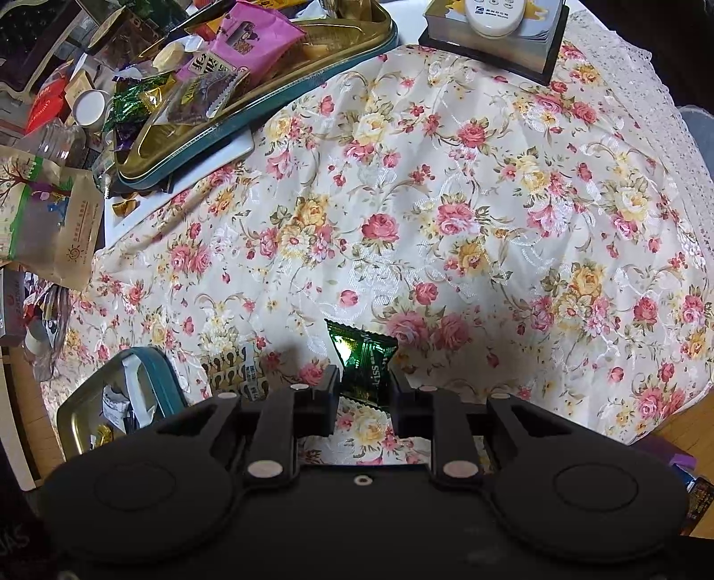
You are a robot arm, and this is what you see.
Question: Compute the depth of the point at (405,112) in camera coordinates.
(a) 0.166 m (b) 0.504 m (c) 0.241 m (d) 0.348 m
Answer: c

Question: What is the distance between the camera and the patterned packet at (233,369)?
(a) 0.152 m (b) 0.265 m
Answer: b

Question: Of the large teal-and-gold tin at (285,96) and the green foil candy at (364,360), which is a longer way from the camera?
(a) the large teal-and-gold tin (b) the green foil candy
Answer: a

